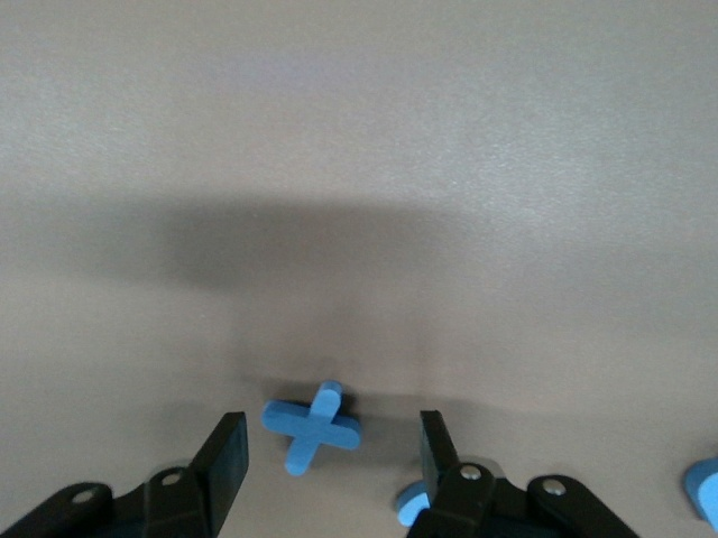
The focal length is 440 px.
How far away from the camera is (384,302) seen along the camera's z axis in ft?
0.52

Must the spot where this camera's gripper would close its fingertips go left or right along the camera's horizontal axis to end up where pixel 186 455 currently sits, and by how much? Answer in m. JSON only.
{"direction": "left", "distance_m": 0.059}

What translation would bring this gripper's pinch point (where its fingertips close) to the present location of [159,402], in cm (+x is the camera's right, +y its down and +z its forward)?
(-6.8, -0.8, 0.5)

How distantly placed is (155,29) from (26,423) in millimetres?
160

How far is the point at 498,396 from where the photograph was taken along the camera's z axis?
0.16 meters

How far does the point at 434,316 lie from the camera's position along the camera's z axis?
0.516ft

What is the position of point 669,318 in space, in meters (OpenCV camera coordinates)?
(0.109, 0.017, 0.152)

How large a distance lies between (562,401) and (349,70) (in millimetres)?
141

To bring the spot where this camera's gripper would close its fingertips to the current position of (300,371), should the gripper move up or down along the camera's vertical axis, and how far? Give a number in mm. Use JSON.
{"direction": "up", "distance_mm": 22}

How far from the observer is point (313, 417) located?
15.9 centimetres

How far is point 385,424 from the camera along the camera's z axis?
0.17 metres

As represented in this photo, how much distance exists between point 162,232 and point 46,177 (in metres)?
0.05

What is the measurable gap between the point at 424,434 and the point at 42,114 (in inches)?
6.82

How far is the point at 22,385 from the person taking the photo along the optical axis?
171mm

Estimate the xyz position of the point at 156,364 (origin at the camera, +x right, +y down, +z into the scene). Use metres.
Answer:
(-0.079, 0.036, 0.166)

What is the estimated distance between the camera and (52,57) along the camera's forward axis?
0.15 metres

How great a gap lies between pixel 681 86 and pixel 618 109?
0.02 m

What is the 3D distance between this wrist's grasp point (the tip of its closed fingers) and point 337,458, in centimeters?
1.4

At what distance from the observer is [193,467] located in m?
0.12

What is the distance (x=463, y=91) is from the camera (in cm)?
14.4

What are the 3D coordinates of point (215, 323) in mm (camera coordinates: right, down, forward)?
(-54, 20, 162)

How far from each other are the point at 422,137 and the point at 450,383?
0.09 meters
